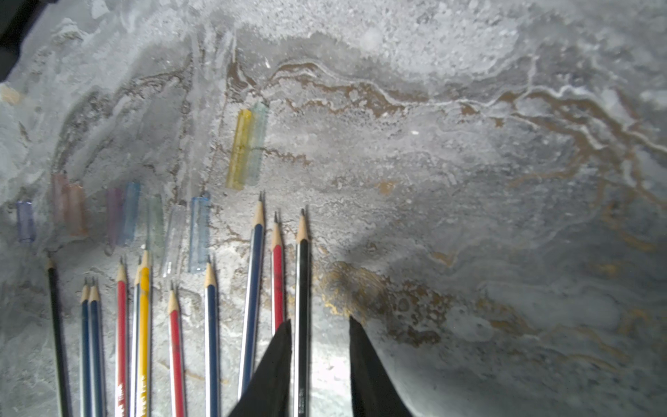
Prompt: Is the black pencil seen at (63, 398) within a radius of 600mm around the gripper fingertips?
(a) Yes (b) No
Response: a

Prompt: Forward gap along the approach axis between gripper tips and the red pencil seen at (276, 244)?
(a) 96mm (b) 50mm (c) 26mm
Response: b

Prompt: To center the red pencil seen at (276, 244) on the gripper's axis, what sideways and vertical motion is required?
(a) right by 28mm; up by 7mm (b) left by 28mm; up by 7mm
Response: b

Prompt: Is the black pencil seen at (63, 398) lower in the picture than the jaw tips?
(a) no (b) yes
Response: b

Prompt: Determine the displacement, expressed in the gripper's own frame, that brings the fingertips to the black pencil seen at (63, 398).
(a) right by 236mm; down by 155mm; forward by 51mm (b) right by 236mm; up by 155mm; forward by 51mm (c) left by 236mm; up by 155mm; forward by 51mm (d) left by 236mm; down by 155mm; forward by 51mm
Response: d

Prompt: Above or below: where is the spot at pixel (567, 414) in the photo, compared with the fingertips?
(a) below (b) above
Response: a

